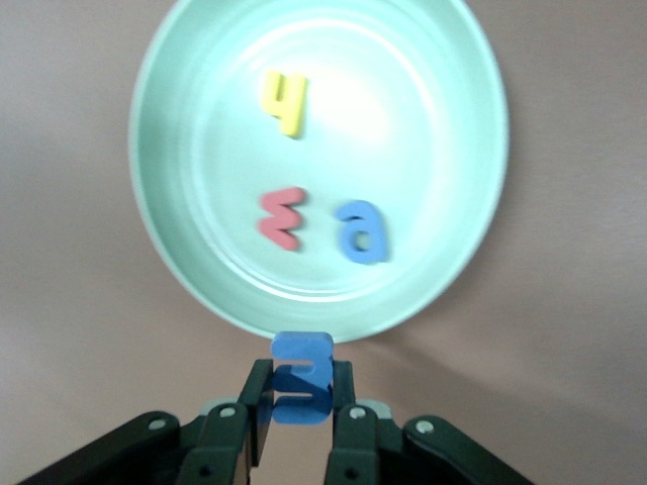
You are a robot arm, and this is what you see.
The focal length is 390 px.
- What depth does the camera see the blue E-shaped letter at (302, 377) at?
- It's roughly 14.7 cm from the lens.
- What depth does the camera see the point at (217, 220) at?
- It's roughly 23.8 cm from the lens.
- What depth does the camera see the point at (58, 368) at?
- It's roughly 31.8 cm from the lens.
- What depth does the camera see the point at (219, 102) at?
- It's roughly 22.8 cm from the lens.
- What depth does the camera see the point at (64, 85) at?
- It's roughly 27.2 cm from the lens.
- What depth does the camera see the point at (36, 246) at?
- It's roughly 30.5 cm from the lens.
